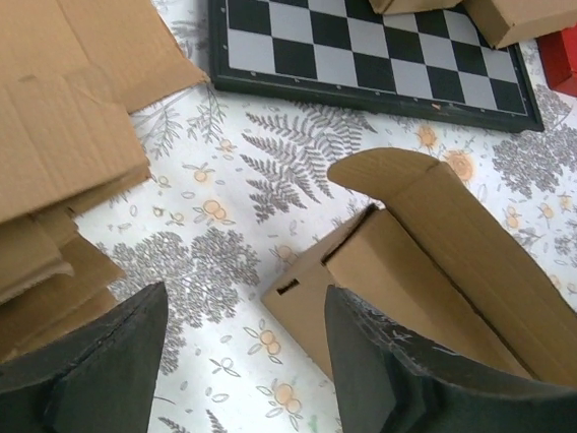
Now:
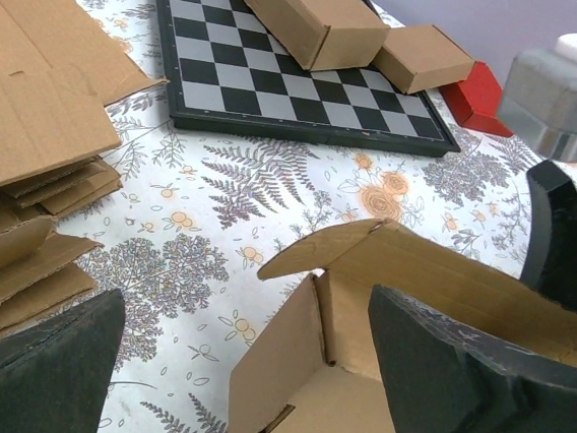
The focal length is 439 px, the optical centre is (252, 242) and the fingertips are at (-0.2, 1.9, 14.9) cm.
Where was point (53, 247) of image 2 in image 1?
[73, 263]
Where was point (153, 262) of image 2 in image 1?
[181, 262]
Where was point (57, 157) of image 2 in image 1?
[75, 183]
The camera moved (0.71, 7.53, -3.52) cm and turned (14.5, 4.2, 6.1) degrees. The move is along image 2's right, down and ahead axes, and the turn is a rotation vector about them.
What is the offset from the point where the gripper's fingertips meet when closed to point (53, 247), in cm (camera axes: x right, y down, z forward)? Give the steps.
In image 1: (73, 263)
Lens distortion: small
With the camera's turn undone = (73, 263) rotated by (-14.5, -4.2, -6.1) degrees = (33, 404)
Parallax in y = 404 - 247 = 157 px
Pixels from centre = 404 - 242 = 162 px
Depth = (focal length × move down - pixels from centre × move ahead) / parallax = (439 × 7.53 - 162 × (-3.52)) / 157 = (3305.67 - (-570.24)) / 157 = 3875.91 / 157 = 24.7 cm
Right of the camera = (x - centre x) × depth / focal length = (53 - 252) × 24.7 / 439 = -11.2 cm
Down from the camera = (y - centre y) × depth / focal length = (247 - 242) × 24.7 / 439 = 0.3 cm
From the fingertips = (right, down, depth) - fingertips = (-11.2, 0.3, 24.7) - (-0.2, 1.9, 14.9) = (-11.0, -1.6, 9.8) cm
Would closing now pinch that exact spot? no
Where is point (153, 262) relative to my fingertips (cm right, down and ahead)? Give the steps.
In image 1: (181, 262)
Lens distortion: small
With the camera's turn undone = (181, 262) rotated by (-14.5, -4.2, -6.1) degrees = (152, 388)
Parallax in y = 388 - 262 = 126 px
Pixels from centre = 388 - 242 = 146 px
Depth = (focal length × move down - pixels from centre × move ahead) / parallax = (439 × 7.53 - 146 × (-3.52)) / 126 = (3305.67 - (-513.92)) / 126 = 3819.59 / 126 = 30.3 cm
Right of the camera = (x - centre x) × depth / focal length = (153 - 252) × 30.3 / 439 = -6.8 cm
Down from the camera = (y - centre y) × depth / focal length = (262 - 242) × 30.3 / 439 = 1.4 cm
From the fingertips = (right, down, depth) - fingertips = (-6.8, 1.4, 30.3) - (-0.2, 1.9, 14.9) = (-6.6, -0.5, 15.4) cm
Would closing now pinch that exact spot? no
